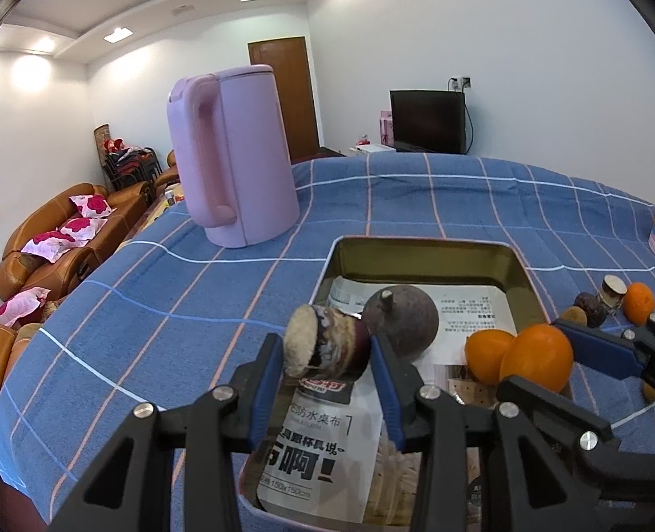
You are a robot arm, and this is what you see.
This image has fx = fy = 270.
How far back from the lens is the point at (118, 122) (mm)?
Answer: about 2700 mm
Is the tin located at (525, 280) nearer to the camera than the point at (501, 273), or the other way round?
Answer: the tin located at (525, 280)
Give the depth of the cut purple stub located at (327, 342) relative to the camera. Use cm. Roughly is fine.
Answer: about 10 cm
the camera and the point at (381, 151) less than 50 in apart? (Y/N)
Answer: N
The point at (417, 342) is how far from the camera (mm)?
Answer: about 148 mm
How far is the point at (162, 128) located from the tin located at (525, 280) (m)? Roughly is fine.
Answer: about 4.35 m
